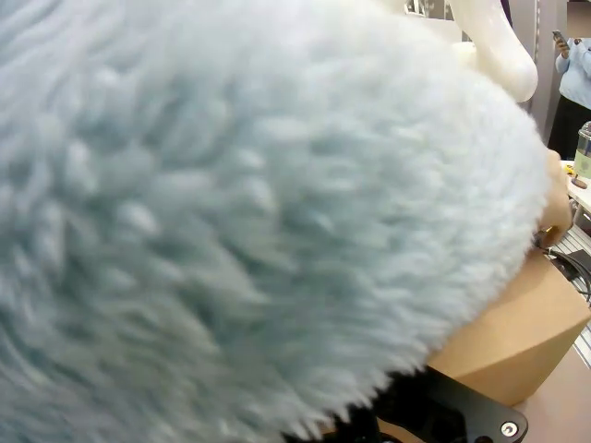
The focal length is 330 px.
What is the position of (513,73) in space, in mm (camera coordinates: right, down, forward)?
(402, -279, 472)

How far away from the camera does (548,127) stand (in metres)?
2.518

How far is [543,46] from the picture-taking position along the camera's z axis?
2211 millimetres

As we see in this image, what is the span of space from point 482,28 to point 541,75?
3.044 meters

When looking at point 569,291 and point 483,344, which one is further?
point 569,291

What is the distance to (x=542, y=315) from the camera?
0.159 metres

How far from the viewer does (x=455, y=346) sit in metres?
0.151

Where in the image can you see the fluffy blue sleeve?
(232, 204)

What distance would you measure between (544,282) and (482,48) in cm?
51.7

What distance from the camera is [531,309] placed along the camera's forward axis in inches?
6.49

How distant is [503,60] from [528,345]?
1.839ft

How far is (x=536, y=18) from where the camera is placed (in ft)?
6.985

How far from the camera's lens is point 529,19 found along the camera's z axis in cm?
220.7

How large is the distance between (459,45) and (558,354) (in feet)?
2.181

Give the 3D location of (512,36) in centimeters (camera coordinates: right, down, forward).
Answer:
(41.5, -36.0, 46.3)

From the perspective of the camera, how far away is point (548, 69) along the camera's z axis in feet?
7.419
